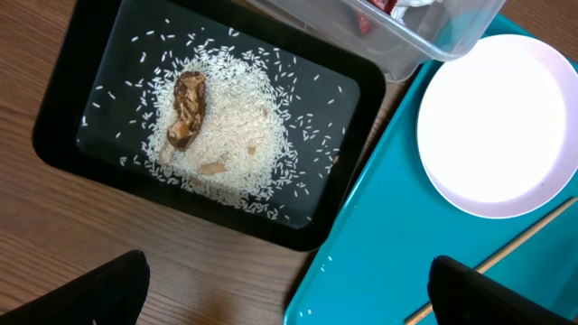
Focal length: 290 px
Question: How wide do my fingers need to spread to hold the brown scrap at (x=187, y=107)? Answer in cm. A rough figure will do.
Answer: 3 centimeters.

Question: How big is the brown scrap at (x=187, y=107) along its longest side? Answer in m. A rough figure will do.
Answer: 0.07 meters.

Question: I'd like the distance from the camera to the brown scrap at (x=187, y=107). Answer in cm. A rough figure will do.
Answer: 26 centimeters.

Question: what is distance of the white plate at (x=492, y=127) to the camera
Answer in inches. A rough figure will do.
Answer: 12 inches.

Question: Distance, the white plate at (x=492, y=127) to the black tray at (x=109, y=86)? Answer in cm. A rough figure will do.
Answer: 39 centimeters.

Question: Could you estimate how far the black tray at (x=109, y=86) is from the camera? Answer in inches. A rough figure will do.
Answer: 11 inches.

